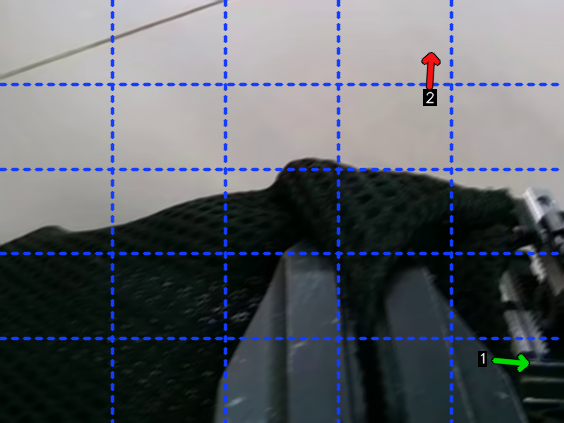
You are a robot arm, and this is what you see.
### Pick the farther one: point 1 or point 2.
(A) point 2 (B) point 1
(A) point 2

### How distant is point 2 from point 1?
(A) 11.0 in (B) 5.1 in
(A) 11.0 in

